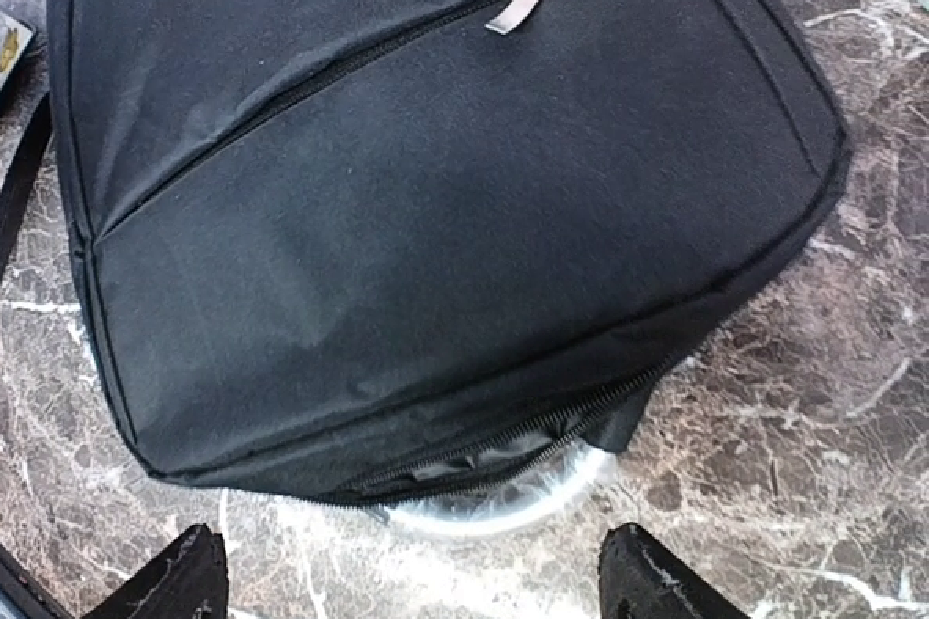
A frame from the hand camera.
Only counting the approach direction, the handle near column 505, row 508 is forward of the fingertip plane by 9.1 centimetres.
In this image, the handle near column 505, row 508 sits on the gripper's right.
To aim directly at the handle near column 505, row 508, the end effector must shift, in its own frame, down.
